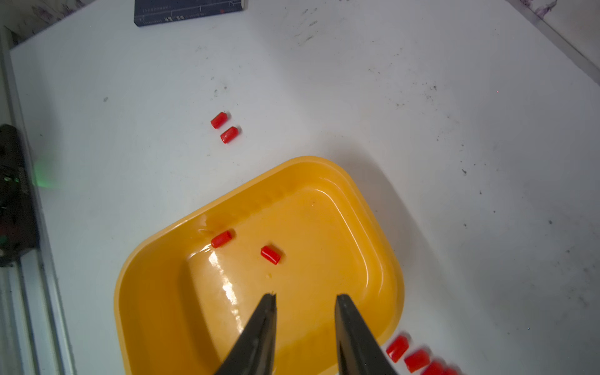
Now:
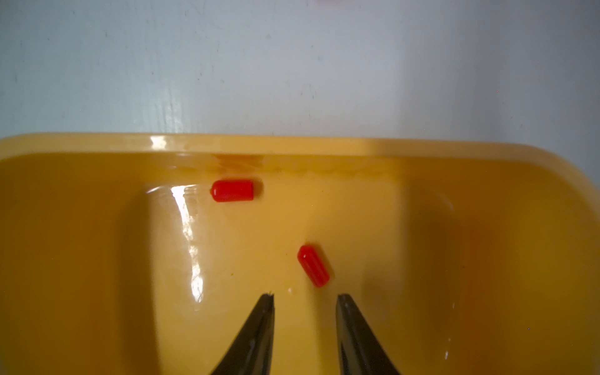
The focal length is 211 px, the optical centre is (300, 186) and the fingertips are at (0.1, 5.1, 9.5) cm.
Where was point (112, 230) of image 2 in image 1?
[176, 285]
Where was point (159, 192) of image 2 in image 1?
[190, 258]
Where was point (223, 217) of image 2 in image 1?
[222, 255]
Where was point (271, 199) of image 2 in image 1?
[241, 235]
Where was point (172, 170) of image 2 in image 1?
[191, 241]
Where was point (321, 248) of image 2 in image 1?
[272, 244]
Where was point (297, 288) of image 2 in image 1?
[270, 272]
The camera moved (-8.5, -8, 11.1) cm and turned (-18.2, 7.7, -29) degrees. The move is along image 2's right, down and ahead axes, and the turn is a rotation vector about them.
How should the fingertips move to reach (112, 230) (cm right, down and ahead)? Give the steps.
In image 1: (176, 285)
Lens distortion: small, but non-square pixels can throw off triangulation
Estimated depth ≈ 11.6 cm
Right of the camera ≈ -10.4 cm
Down from the camera ≈ 2.2 cm
Offset = (right, down, depth) − fingertips = (-10.4, 2.2, 11.6) − (0.1, 5.1, 9.5) = (-10.5, -2.9, 2.1) cm
Is that point where the fingertips would close? no
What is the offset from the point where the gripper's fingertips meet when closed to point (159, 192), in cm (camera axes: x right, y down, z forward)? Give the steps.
In image 1: (190, 258)
Lens distortion: small, but non-square pixels can throw off triangulation
Estimated depth ≈ 12.4 cm
Right of the camera = (x − centre x) × depth / focal length = (159 − 300) × 12.4 / 211 = -8.3 cm
Down from the camera = (y − centre y) × depth / focal length = (192 − 186) × 12.4 / 211 = 0.4 cm
Offset = (right, down, depth) − fingertips = (-8.3, 0.4, 12.4) − (0.1, 5.1, 9.5) = (-8.4, -4.7, 2.9) cm
Is that point where the fingertips would close? no
